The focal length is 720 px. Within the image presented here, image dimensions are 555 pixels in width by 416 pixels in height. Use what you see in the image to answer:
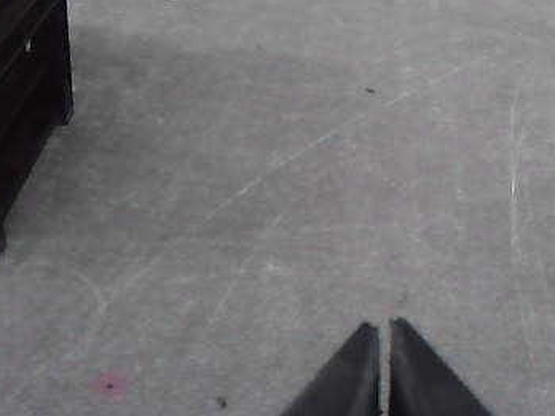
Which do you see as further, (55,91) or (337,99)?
(337,99)

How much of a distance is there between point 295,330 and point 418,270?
6.7cm

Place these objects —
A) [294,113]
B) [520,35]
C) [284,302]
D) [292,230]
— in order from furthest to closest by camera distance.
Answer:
[520,35]
[294,113]
[292,230]
[284,302]

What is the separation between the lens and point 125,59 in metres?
0.441

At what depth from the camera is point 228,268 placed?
303 mm

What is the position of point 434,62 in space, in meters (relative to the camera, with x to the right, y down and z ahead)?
(0.110, -0.103, 0.496)

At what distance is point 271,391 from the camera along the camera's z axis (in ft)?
0.838

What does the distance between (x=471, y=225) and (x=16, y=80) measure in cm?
21.1

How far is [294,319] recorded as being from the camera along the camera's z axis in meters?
0.284

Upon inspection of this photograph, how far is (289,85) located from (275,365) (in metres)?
0.221

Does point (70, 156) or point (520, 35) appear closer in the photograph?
point (70, 156)

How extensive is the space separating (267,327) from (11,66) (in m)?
0.143

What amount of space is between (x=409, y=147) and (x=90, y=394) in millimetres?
222

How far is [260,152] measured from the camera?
0.378 metres

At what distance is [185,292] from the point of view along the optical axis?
0.954 ft

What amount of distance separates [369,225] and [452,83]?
18.1cm

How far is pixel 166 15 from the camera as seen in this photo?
0.500 metres

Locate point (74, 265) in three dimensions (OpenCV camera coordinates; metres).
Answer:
(-0.078, 0.022, 0.297)

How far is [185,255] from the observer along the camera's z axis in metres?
0.307

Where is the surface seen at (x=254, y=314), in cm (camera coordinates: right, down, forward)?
(-0.9, 4.1, 28.4)

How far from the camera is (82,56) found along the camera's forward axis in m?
0.438

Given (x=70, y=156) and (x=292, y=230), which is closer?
(x=292, y=230)

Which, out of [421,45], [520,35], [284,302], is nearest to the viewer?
[284,302]
